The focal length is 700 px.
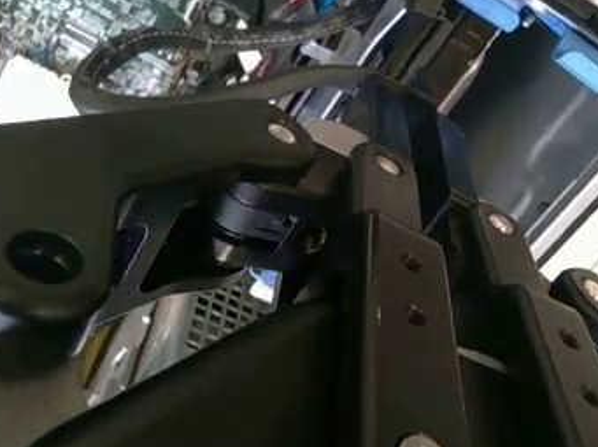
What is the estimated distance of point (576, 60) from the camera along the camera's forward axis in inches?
6.61

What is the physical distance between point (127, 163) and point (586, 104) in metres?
0.16

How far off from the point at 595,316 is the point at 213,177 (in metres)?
0.07

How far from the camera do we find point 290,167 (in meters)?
0.11

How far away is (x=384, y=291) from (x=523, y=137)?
16.3 centimetres

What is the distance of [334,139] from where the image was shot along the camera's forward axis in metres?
0.13

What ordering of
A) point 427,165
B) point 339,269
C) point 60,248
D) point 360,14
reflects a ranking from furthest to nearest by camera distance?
point 360,14, point 427,165, point 339,269, point 60,248

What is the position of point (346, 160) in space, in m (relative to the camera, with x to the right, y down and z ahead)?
(0.009, -0.011, 0.125)

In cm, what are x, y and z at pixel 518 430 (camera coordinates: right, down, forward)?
(2.7, 2.6, 8.7)

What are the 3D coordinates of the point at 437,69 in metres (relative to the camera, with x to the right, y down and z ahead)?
(0.038, -0.042, 0.184)

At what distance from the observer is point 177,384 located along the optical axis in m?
0.07

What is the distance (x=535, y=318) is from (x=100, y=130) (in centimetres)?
6.5

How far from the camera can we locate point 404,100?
15.9 cm

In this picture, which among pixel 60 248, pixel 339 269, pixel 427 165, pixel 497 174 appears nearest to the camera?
pixel 60 248

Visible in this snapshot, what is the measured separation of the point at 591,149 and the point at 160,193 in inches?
5.54

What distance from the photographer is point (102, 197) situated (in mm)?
85

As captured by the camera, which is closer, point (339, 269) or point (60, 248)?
point (60, 248)

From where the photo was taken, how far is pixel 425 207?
13.9 centimetres

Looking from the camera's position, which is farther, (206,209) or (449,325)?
(206,209)

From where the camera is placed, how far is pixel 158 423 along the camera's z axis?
0.07m

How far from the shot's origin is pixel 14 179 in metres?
0.08

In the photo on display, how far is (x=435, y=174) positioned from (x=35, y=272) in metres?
0.09

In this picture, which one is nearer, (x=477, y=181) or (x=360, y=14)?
(x=360, y=14)
